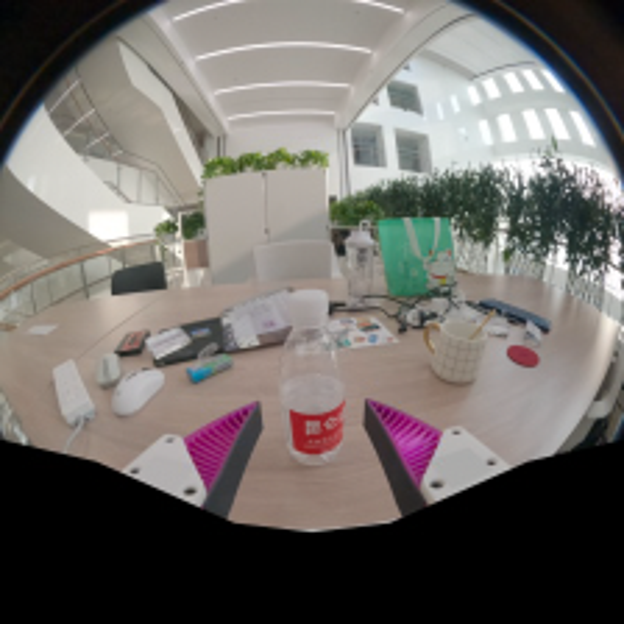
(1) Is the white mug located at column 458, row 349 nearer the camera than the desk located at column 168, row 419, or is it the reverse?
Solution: desk
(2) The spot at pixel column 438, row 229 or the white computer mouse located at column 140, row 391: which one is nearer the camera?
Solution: white computer mouse located at column 140, row 391
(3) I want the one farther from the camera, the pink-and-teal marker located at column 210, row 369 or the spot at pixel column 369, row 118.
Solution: spot at pixel column 369, row 118
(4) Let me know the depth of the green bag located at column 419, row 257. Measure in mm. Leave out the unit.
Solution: 722
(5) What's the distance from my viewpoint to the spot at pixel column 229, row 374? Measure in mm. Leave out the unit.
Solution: 387
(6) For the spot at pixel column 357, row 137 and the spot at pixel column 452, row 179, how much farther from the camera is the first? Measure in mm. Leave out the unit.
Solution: 3118
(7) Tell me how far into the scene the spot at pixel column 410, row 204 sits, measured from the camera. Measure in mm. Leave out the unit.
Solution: 3556
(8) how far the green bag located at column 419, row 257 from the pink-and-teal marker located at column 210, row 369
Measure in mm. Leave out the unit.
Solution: 676
